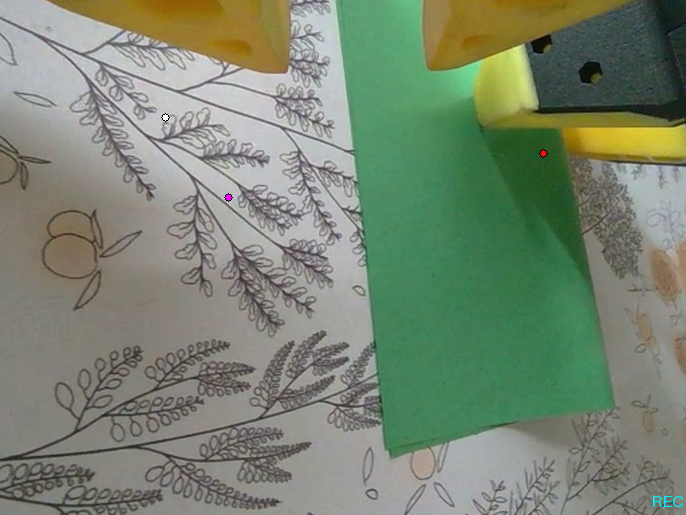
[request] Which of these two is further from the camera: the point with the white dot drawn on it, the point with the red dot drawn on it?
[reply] Of the point with the white dot drawn on it and the point with the red dot drawn on it, the one with the larger depth is the point with the red dot drawn on it.
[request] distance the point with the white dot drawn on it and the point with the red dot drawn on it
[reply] Measured in 3D, the distance from the point with the white dot drawn on it to the point with the red dot drawn on it is 0.153 m.
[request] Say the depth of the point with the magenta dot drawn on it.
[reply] The scene depth at the point with the magenta dot drawn on it is 0.123 m.
